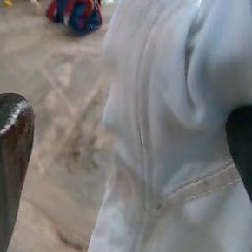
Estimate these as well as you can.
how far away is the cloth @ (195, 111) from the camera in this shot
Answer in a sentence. The z-distance from the camera to the cloth @ (195, 111) is 0.10 metres.
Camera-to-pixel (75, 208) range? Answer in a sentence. The camera sees pixel (75, 208) at a depth of 1.02 metres.
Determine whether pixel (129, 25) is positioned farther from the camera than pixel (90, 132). No
